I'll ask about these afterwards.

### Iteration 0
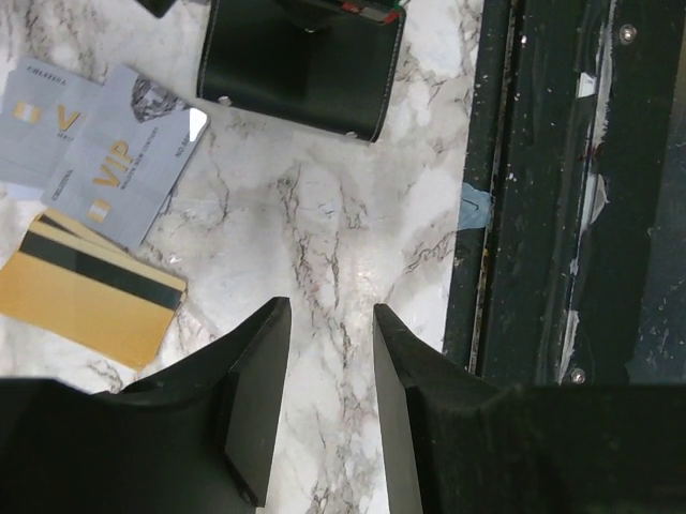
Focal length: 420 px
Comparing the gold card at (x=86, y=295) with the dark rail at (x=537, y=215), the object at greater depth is the dark rail.
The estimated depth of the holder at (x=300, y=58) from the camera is 9 in.

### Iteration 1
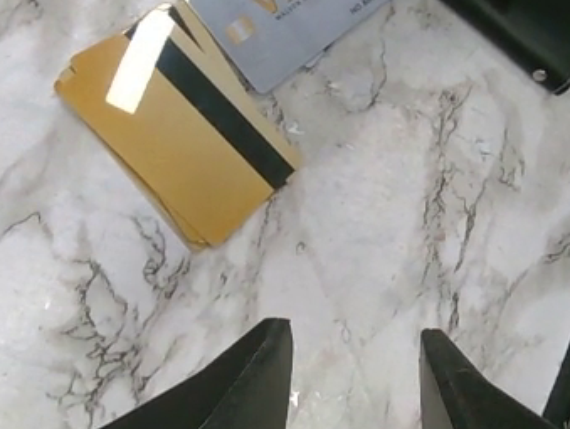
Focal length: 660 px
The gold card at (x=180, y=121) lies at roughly 11 in from the camera.
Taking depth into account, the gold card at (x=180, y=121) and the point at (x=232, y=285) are 3 in apart.
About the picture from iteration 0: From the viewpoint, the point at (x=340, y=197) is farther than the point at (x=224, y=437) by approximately 7 in.
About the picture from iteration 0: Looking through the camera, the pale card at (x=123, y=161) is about 9 in away.
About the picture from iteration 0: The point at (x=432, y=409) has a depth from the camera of 2 in.
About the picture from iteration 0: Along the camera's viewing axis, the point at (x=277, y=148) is 10 in out.
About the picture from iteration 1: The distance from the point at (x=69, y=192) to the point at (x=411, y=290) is 6 in.
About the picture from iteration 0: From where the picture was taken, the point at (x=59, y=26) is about 9 in away.
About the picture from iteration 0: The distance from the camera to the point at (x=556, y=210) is 11 in.
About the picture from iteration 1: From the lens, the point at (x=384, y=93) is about 12 in away.
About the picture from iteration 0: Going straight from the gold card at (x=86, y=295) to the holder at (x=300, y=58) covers 7 in.
